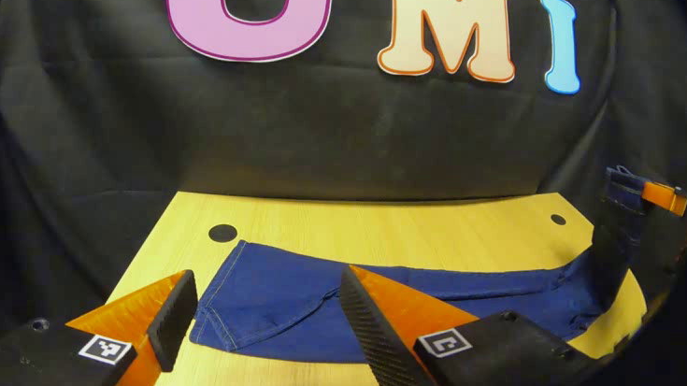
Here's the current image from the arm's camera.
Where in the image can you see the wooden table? (379, 231)
